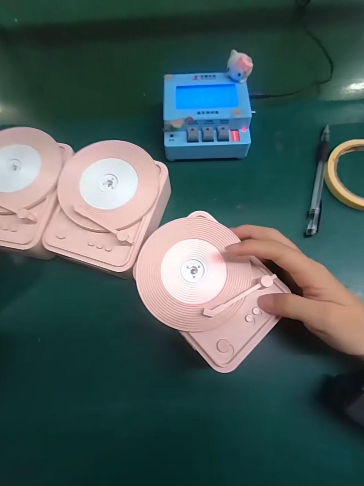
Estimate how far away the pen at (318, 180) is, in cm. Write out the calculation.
Edge pixels: (328, 124), (310, 237)
Physical size across the line of sight ~ 13.7 cm
Size in pixels = sqrt((328 - 310)**2 + (237 - 124)**2) = 114 px
Focal length ~ 240 px
Depth = focal length * physical size / size in pixels = 240 * 13.7 / 114 = 28.8 cm
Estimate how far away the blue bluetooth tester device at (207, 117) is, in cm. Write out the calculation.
Edge pixels: (163, 116), (252, 116)
Physical size across the line of sight ~ 11.1 cm
Size in pixels = 252 - 163 = 89 px
Depth = focal length * physical size / size in pixels = 240 * 11.1 / 89 = 29.9 cm
